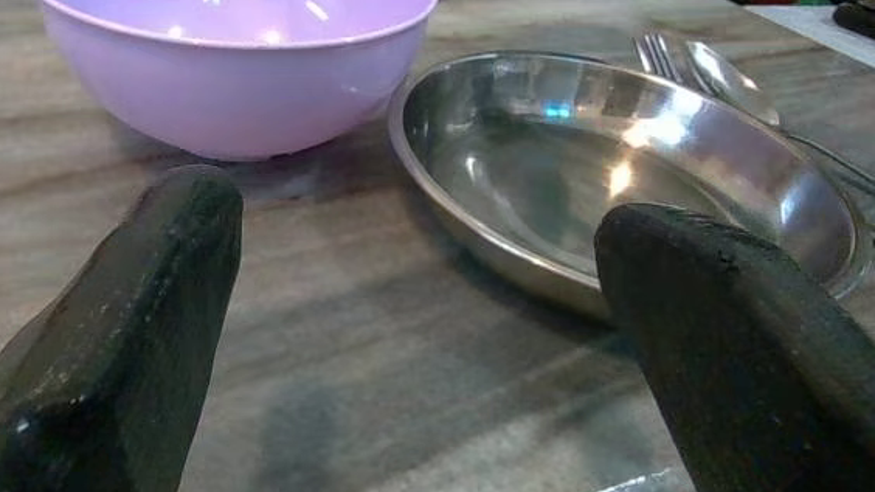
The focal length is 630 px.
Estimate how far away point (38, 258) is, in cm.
18.1
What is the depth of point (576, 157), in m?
0.256
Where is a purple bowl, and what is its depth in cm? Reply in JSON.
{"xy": [293, 25], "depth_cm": 27.9}
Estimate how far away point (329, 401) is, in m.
0.154
